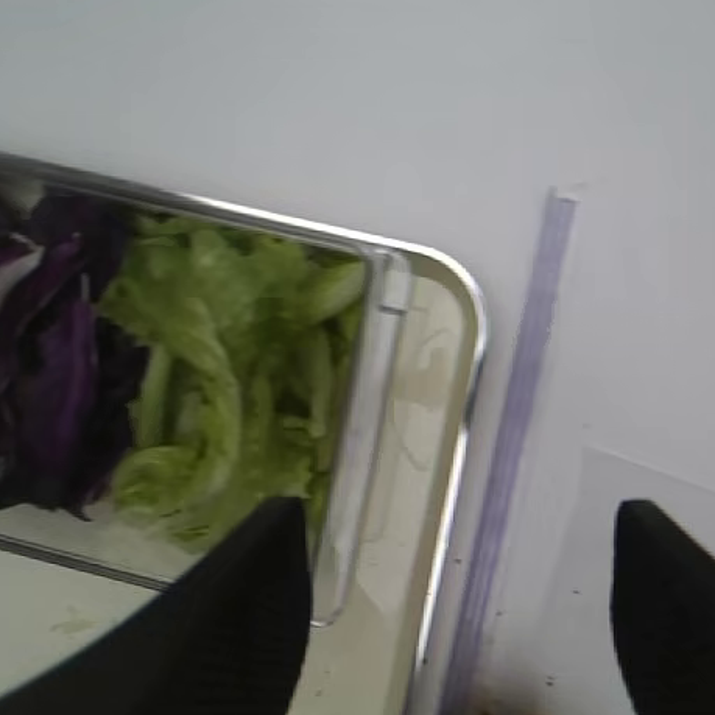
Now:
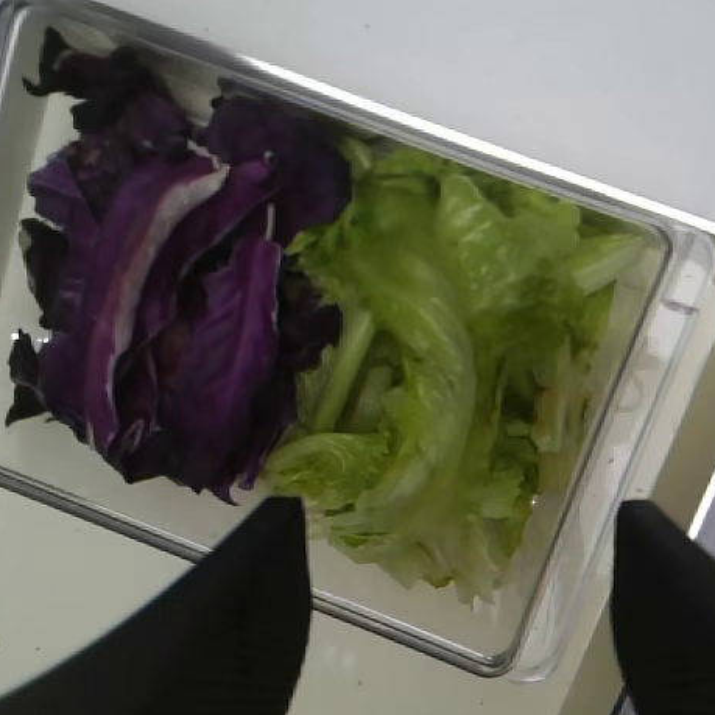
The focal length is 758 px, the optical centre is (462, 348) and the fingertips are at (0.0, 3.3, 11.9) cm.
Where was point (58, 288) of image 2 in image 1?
out of view
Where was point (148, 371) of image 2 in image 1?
[4, 417]
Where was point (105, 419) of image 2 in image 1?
out of view
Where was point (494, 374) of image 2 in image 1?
[246, 375]
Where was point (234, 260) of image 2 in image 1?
[60, 320]
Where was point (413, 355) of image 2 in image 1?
[207, 376]
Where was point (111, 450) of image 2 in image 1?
out of view
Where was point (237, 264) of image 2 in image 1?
[62, 322]
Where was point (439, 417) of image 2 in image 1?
[233, 422]
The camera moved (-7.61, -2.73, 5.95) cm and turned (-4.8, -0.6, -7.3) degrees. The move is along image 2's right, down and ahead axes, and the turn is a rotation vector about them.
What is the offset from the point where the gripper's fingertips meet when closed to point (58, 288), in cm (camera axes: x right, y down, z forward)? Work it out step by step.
In image 1: out of view, so can't triangulate
Estimated depth ≈ 23.9 cm
Right of the camera = (x − centre x) × depth / focal length = (58 − 462) × 23.9 / 758 = -12.7 cm
Down from the camera = (y − centre y) × depth / focal length = (288 − 348) × 23.9 / 758 = -1.9 cm
From the fingertips = (right, down, depth) − fingertips = (-12.7, -1.9, 23.9) − (0.0, 3.3, 11.9) = (-12.7, -5.2, 12.0) cm
Between the fingers? no
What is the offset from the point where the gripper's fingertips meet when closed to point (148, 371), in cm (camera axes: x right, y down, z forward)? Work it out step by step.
In image 1: (4, 417)
Lens distortion: small
With the camera's turn undone = (4, 417) rotated by (4.8, 0.6, 7.3) degrees = (14, 295)
Disparity in x = 14 − 148 = -134 px
Pixels from centre = 14 − 462 = -448 px
Depth = (focal length × move right − pixels from centre × move ahead) / disparity = (758 × (-7.61) − (-448) × 5.95) / (-134) = (-5768.38 − (-2665.6)) / (-134) = -3102.78 / (-134) = 23.2 cm
Right of the camera = (x − centre x) × depth / focal length = (148 − 462) × 23.2 / 758 = -9.6 cm
Down from the camera = (y − centre y) × depth / focal length = (371 − 348) × 23.2 / 758 = 0.7 cm
From the fingertips = (right, down, depth) − fingertips = (-9.6, 0.7, 23.2) − (0.0, 3.3, 11.9) = (-9.6, -2.6, 11.3) cm
Between the fingers? no
